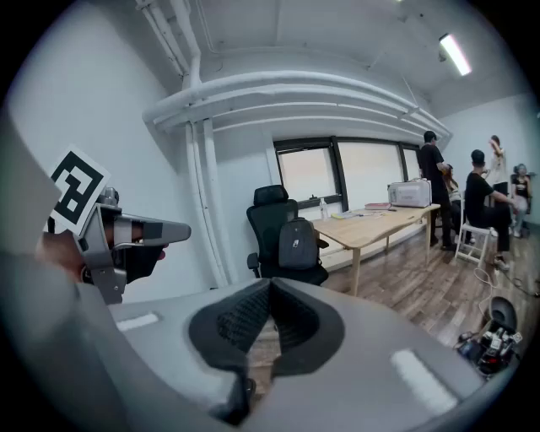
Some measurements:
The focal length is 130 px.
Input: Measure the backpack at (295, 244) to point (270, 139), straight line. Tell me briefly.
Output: Around 1.13 m.
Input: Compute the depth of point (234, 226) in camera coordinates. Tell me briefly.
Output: Looks like 1.37 m.
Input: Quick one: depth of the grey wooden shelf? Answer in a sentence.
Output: I can't see the grey wooden shelf here.
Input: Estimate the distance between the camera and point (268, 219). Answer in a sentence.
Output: It's roughly 1.27 m from the lens.
